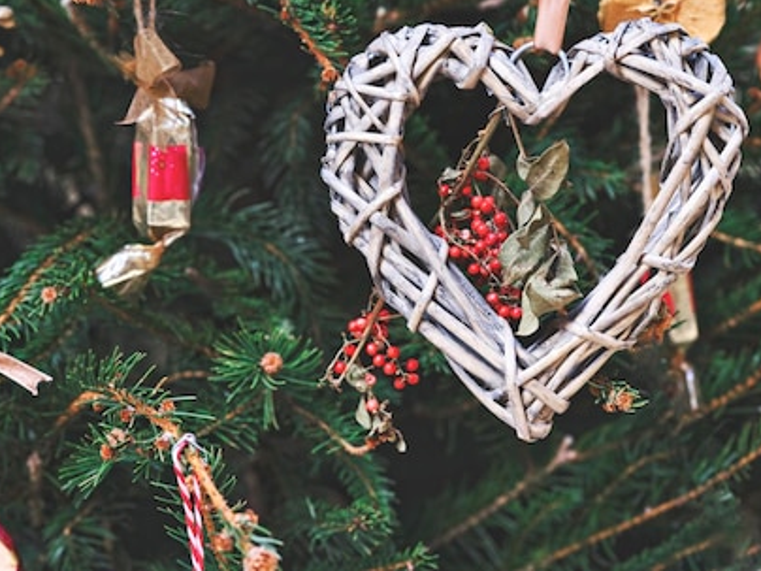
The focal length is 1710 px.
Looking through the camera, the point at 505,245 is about 30 in away.
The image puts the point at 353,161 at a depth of 29 in.
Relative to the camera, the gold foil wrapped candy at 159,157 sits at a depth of 32 in.
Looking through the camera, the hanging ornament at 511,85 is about 29 in away.
